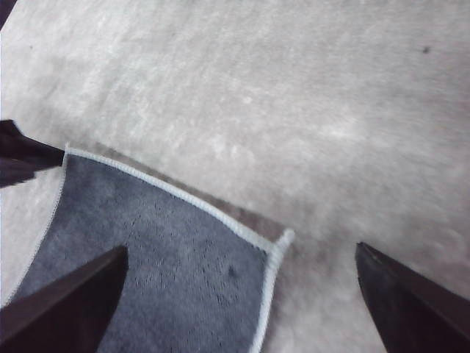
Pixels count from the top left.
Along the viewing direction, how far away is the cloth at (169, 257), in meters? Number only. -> 0.226
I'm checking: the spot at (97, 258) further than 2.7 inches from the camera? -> yes
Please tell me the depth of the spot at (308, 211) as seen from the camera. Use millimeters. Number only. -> 183
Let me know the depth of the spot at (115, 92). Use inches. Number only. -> 13.4
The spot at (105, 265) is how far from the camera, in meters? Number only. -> 0.105
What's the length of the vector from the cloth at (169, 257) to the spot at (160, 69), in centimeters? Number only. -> 17.8
